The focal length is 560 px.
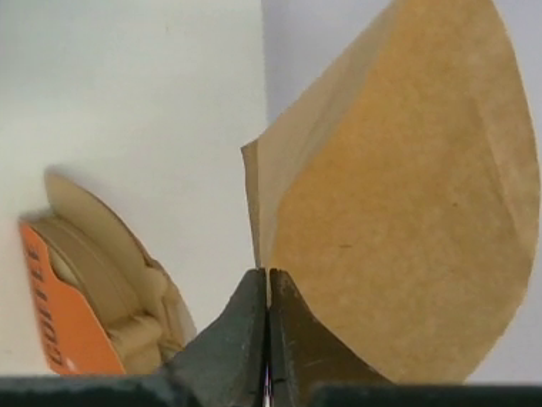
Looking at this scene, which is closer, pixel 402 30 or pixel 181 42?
pixel 402 30

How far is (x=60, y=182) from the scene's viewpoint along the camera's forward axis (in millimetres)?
427

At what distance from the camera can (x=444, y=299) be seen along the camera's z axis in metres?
0.151

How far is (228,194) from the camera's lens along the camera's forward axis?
647 millimetres

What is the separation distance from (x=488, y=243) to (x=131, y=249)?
0.946 feet

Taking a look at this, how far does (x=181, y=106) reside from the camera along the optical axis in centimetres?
56.7

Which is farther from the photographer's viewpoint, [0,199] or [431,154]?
[0,199]

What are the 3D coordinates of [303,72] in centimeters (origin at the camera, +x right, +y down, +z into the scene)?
(3.8, -16.0, 69.7)

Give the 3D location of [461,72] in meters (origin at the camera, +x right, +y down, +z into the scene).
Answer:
(0.044, -0.031, 0.133)

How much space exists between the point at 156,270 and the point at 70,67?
0.182m

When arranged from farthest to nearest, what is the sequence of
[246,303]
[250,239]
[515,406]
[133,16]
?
[250,239] → [133,16] → [246,303] → [515,406]

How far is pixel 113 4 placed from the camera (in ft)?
1.586

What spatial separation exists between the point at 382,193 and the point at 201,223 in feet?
1.556

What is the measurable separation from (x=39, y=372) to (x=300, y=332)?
1.313 feet

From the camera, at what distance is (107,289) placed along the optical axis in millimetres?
380

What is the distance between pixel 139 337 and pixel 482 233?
0.280m

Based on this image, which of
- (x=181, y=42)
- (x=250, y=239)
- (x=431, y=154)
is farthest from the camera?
(x=250, y=239)

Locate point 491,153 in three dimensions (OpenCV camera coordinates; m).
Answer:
(0.054, -0.012, 0.140)

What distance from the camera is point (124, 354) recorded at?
0.360 meters

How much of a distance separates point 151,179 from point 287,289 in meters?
0.428

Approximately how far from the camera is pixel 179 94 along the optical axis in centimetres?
56.4

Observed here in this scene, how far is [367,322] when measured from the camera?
15.3cm

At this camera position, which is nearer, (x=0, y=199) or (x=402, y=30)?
(x=402, y=30)
